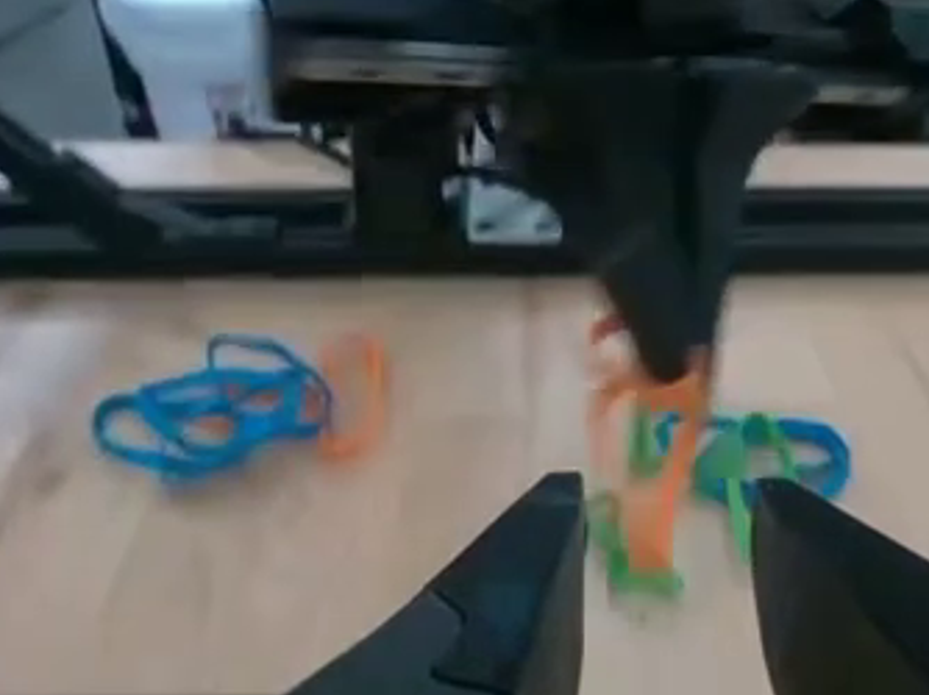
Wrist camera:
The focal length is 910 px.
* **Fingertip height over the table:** 163 millimetres.
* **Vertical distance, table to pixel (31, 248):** 18 millimetres.
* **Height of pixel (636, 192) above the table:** 151 millimetres.
